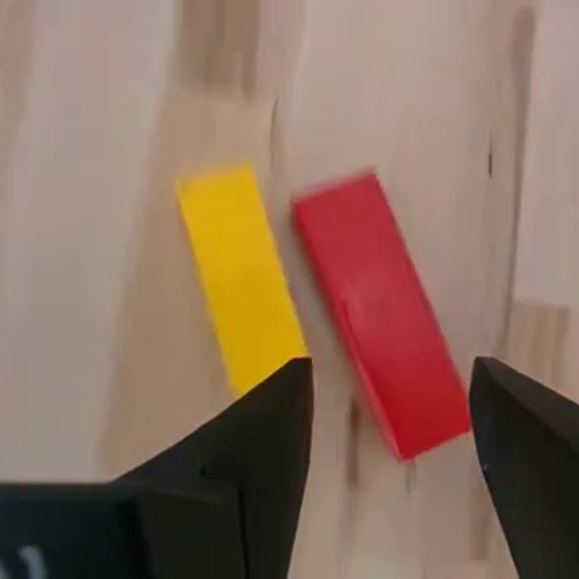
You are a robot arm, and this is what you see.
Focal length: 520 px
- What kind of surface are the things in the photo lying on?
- They are lying on a light wooden surface with visible grain.
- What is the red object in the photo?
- It is a plain rectangular block.
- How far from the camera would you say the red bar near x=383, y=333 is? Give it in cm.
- 16.3 centimetres
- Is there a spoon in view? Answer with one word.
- No
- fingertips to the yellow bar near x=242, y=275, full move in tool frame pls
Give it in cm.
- left: 4.1 centimetres, up: 0.5 centimetres and forward: 5.4 centimetres
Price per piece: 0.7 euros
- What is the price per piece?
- The price per piece is 0.7 euros.
